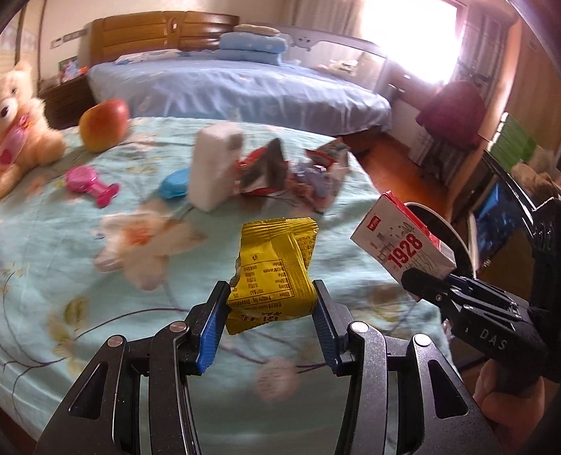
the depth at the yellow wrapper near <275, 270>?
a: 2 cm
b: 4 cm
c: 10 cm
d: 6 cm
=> c
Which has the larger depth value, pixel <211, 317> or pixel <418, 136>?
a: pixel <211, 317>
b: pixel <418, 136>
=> b
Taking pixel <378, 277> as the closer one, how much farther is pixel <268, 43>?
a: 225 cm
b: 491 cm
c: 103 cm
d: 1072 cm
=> c
